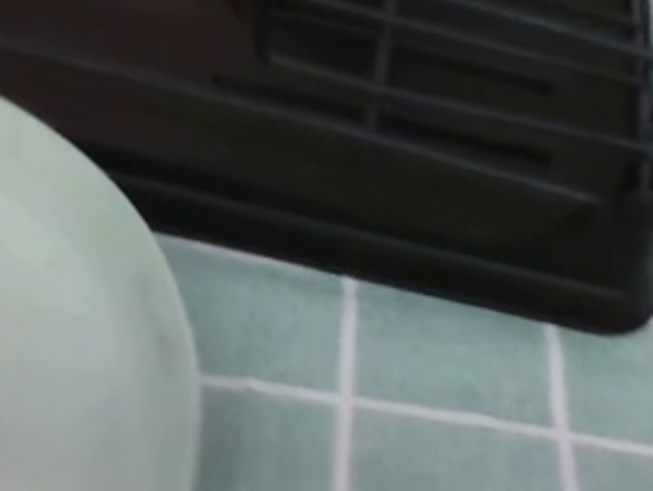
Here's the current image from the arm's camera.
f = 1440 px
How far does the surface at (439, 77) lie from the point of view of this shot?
roughly 40.0 cm
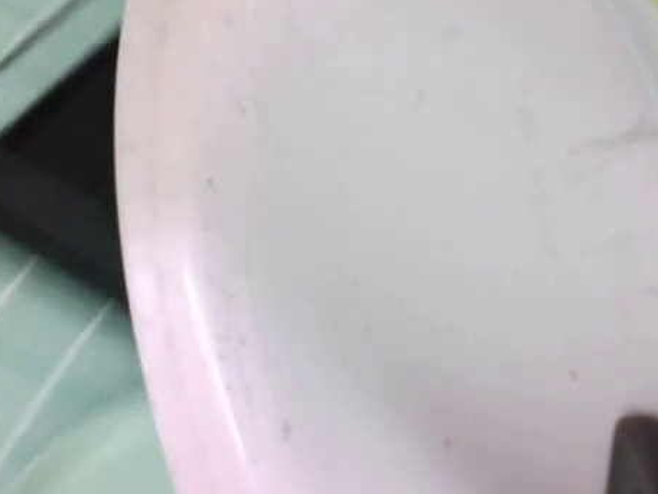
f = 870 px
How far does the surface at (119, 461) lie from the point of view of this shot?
roughly 43.6 cm
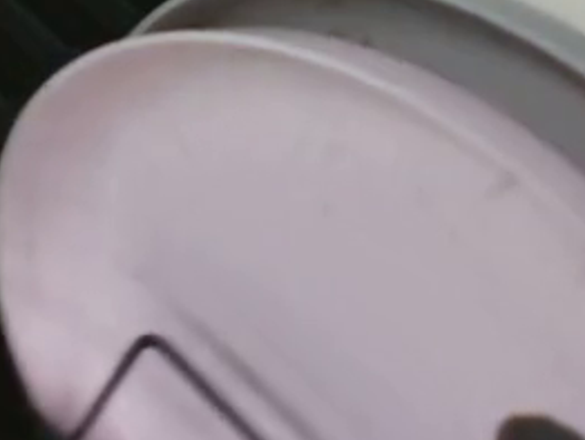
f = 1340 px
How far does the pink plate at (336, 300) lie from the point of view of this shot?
roughly 28.6 cm
